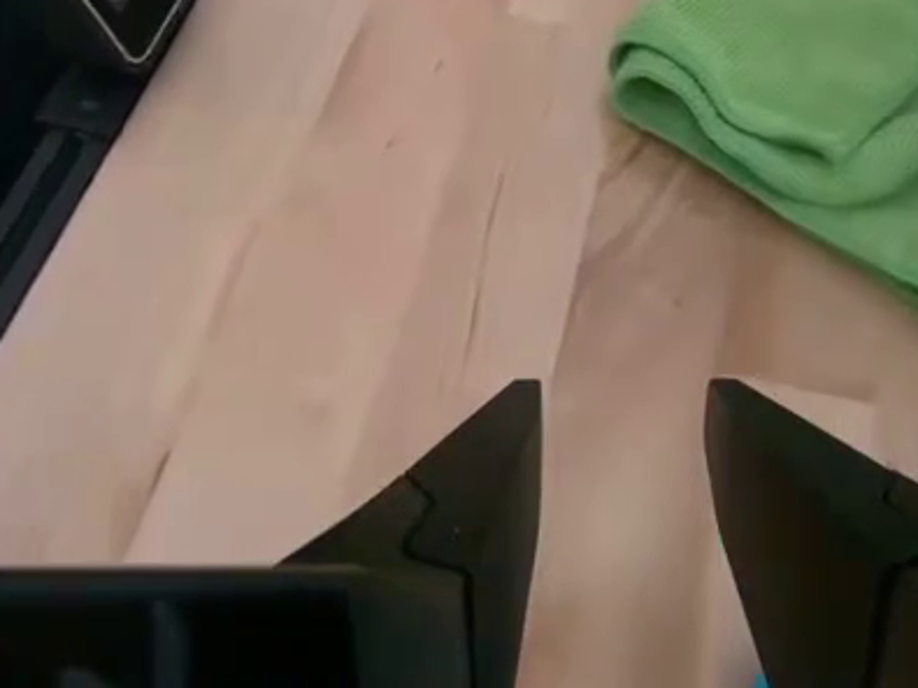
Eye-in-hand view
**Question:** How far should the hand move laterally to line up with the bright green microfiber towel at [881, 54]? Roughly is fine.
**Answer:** Right: 9 centimetres.

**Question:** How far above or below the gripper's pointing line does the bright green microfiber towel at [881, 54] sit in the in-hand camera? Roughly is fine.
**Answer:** Up: 4 centimetres.

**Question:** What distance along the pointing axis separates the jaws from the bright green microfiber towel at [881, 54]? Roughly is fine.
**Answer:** 16 centimetres.

